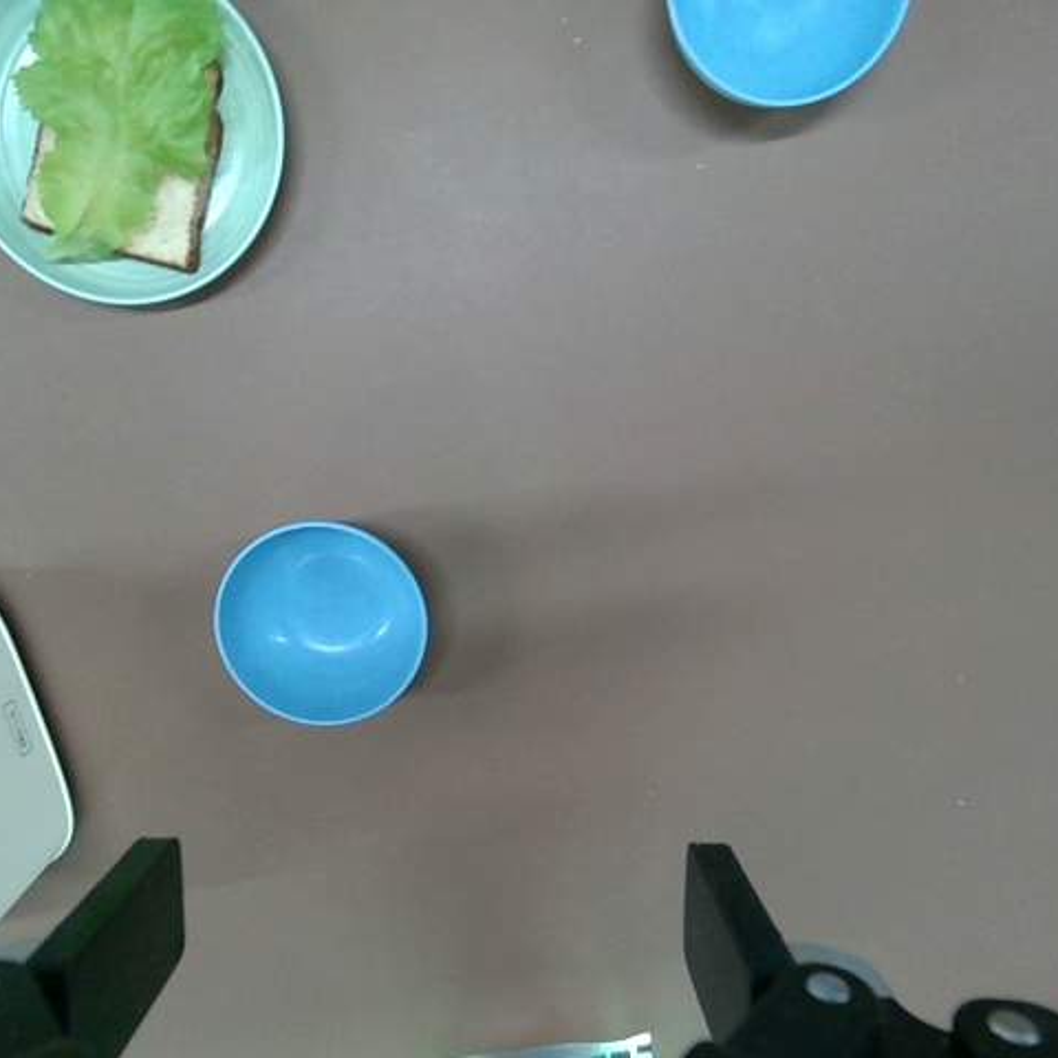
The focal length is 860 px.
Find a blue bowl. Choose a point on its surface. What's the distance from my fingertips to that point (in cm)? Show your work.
Where the fingertips would meet: at (438, 861), depth ≈ 16.4 cm
Blue bowl: at (320, 607), depth ≈ 58.4 cm
Forward = object depth − fingertip depth = 58.4 − 16.4 = 42.0 cm
Right of the fingertips ≈ -10.7 cm
Down from the fingertips ≈ -1.5 cm
Distance = √(forward² + right² + down²) = √(42.0² + (-10.7)² + (-1.5)²) = 43.4 cm
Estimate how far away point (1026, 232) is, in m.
0.541
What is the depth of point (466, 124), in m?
0.528
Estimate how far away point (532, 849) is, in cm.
63.9
